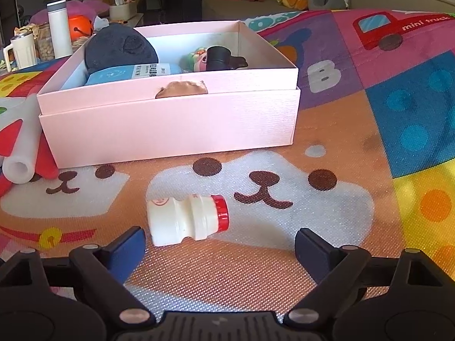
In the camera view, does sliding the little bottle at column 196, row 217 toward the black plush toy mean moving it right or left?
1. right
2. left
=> 2
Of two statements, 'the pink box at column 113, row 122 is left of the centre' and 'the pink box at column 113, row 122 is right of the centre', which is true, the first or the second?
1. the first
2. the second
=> 1
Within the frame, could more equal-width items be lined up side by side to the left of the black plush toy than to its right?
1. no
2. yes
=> 1
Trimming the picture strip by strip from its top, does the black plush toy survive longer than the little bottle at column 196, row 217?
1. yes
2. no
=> 2
